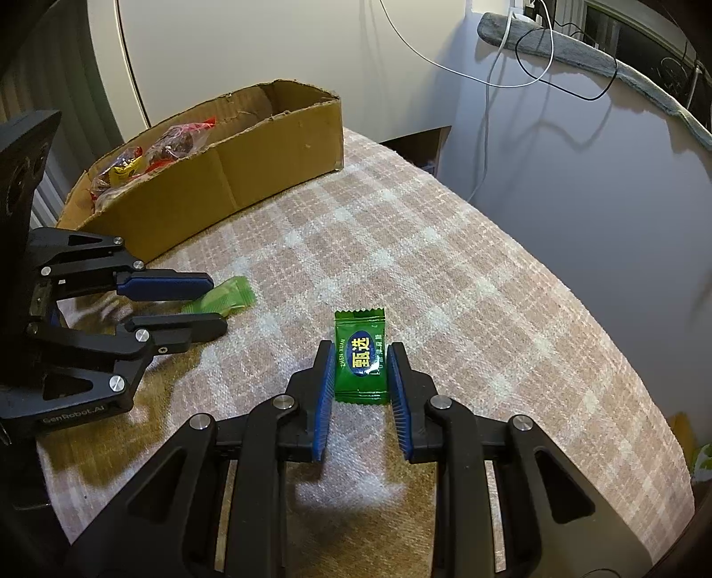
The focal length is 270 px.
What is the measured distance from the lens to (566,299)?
14.3cm

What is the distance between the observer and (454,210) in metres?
0.189

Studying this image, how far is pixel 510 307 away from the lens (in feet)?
0.463

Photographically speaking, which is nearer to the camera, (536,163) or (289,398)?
(289,398)

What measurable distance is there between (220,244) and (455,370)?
0.169m

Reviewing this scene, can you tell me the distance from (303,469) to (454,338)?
0.097m

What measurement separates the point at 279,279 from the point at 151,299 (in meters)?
0.080

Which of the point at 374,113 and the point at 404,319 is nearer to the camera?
the point at 404,319

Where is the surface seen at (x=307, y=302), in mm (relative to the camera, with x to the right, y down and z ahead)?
(-27, 11, 147)

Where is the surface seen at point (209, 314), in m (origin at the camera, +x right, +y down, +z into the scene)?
(-0.077, 0.017, 0.127)

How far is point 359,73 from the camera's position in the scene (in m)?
0.375

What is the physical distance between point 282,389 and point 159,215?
5.55 inches

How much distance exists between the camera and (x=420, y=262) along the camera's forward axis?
0.161m

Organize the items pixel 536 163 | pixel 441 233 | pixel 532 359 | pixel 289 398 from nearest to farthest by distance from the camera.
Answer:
pixel 289 398, pixel 532 359, pixel 441 233, pixel 536 163

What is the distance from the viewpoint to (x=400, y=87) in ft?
1.441

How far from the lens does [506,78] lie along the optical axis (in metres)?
0.389

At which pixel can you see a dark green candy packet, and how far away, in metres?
(362,356), 0.121 metres

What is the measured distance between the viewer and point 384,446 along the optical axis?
0.339ft
